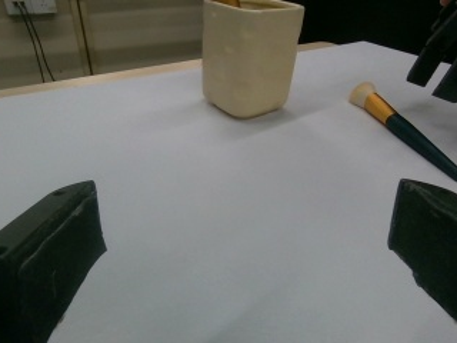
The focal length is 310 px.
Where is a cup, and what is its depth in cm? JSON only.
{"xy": [250, 32], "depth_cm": 27.9}
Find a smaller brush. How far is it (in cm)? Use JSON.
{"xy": [364, 97], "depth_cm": 36.8}
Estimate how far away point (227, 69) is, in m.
0.309
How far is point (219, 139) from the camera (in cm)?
30.4
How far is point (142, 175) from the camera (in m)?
0.253
